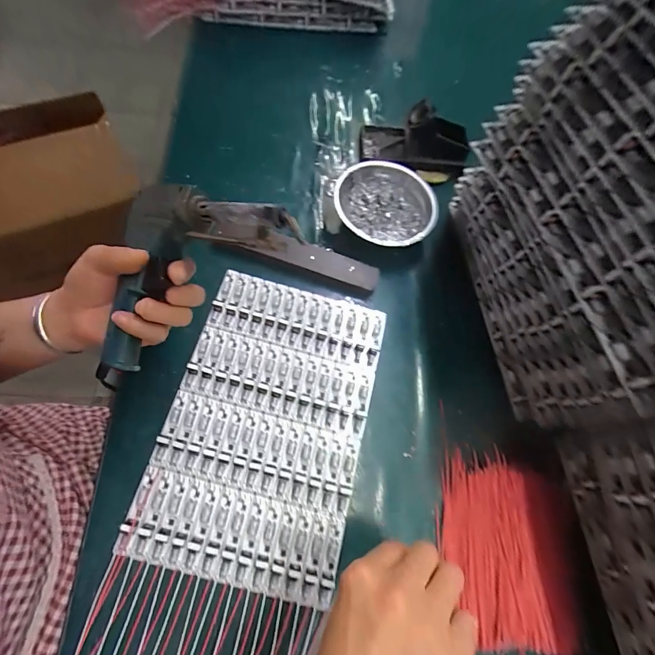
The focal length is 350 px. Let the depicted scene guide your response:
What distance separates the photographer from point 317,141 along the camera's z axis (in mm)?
528

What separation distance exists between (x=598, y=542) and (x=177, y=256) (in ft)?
1.531

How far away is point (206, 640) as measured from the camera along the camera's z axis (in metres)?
0.277

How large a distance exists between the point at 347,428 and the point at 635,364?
0.237 m

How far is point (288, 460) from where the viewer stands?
0.341 metres

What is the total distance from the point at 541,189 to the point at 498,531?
1.036 ft

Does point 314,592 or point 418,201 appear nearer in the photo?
point 314,592

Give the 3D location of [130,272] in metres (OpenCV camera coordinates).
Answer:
(-0.156, -0.042, 0.270)

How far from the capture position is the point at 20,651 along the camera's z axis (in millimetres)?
273

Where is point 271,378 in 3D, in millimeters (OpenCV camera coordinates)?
(-62, 55, 371)

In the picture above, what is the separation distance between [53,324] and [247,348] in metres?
0.177

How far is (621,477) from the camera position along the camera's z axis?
0.304 metres

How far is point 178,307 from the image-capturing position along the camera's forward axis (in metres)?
0.279

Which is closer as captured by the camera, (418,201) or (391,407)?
(391,407)

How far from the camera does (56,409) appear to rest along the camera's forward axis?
42.8 centimetres

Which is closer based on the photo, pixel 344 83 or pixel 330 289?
pixel 330 289

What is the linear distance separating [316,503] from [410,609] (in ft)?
0.478

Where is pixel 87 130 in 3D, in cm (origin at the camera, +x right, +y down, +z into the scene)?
(-60.8, -49.2, 87.8)

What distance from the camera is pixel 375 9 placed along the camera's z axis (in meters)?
0.609

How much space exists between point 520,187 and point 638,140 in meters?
0.091

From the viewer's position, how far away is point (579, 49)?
0.283 metres

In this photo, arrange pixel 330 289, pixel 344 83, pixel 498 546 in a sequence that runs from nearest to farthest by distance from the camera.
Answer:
1. pixel 498 546
2. pixel 330 289
3. pixel 344 83

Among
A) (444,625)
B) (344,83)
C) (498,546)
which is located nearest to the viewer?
(444,625)
